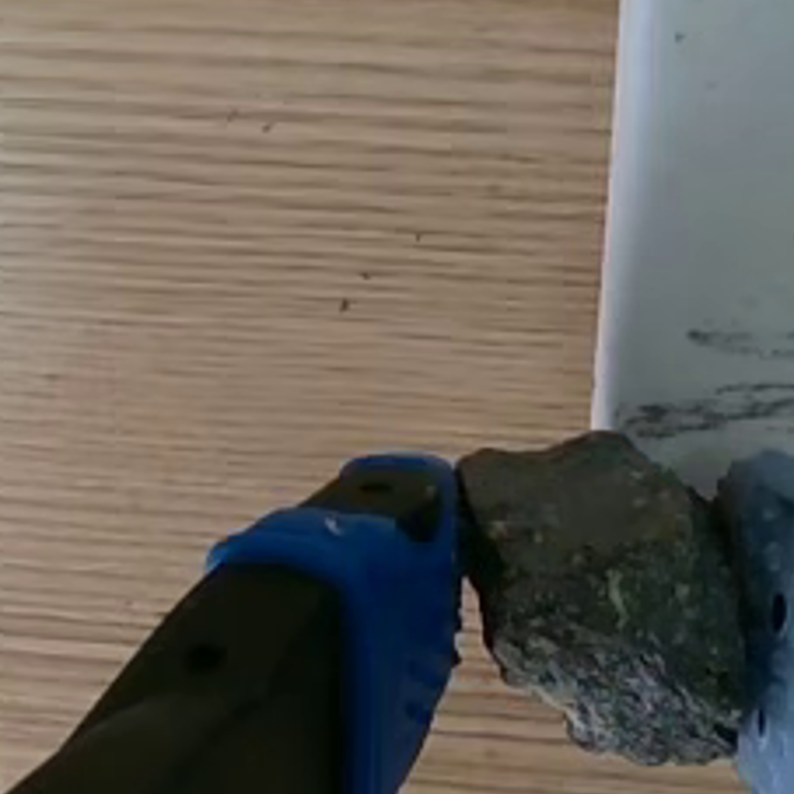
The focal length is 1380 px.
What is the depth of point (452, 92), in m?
0.11
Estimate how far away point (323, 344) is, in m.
0.12
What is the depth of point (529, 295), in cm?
12.0
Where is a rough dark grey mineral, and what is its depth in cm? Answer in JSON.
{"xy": [596, 554], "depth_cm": 12.2}
